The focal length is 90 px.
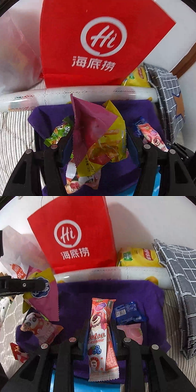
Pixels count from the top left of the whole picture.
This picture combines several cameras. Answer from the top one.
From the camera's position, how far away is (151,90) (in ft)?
0.957

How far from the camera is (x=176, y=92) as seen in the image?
1.176 feet

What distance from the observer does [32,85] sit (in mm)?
195

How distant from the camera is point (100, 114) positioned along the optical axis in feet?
0.314

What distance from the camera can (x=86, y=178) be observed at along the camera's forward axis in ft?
0.312

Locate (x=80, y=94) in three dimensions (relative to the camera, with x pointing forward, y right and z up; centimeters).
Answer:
(18.9, -3.7, 0.7)

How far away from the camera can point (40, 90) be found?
0.533 feet

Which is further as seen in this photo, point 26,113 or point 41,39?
point 26,113

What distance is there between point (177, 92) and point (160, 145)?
1.281 feet

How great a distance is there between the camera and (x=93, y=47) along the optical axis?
155mm

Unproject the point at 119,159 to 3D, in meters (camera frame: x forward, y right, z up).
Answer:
(0.084, 0.023, -0.067)

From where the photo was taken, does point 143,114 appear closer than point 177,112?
Yes

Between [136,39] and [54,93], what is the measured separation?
0.192m

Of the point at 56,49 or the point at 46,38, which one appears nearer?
the point at 46,38

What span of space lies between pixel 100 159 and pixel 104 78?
0.631 ft

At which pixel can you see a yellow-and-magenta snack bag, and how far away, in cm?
[99, 135], 8.4 cm

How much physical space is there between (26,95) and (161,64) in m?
0.592

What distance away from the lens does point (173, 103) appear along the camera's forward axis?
1.104 ft
